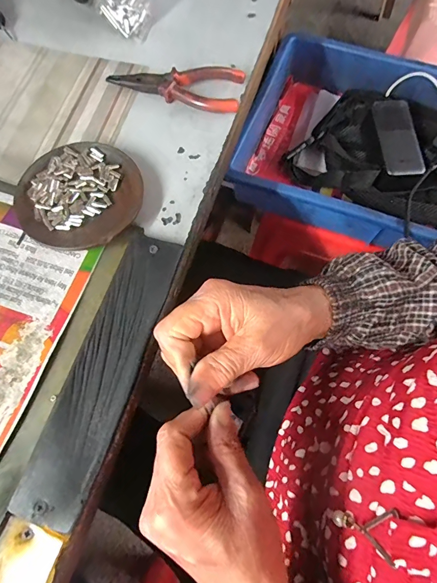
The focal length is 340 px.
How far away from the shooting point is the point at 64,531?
0.233 metres

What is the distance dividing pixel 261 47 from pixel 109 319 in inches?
14.21

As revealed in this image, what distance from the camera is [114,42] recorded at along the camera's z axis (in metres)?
0.405

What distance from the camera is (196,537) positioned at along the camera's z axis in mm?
174

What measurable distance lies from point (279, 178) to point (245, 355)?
0.404 meters

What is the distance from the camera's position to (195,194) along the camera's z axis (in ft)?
1.093

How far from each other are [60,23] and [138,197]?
0.286 metres

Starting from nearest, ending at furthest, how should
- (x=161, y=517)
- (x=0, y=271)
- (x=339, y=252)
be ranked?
(x=161, y=517)
(x=0, y=271)
(x=339, y=252)

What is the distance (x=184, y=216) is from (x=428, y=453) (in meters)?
0.259

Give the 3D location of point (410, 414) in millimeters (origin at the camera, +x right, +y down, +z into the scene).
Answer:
(123, 79, 219)

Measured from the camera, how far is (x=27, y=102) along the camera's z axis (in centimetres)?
37.7

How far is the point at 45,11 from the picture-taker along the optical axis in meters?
0.426

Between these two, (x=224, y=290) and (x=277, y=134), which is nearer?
(x=224, y=290)

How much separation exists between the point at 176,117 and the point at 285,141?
0.821 ft

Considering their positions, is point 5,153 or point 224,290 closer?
point 224,290

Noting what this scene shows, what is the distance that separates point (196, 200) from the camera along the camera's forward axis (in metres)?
0.331

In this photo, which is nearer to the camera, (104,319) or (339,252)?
(104,319)

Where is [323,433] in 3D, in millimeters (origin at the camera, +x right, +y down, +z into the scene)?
(93, 126, 304)

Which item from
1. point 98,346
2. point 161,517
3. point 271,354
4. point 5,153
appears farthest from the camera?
point 5,153

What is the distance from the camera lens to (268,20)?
1.360 feet

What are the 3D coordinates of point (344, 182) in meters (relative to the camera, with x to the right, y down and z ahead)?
(0.184, -0.159, 0.500)

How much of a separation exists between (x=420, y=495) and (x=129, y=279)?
25.1 centimetres

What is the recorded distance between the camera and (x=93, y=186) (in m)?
0.328
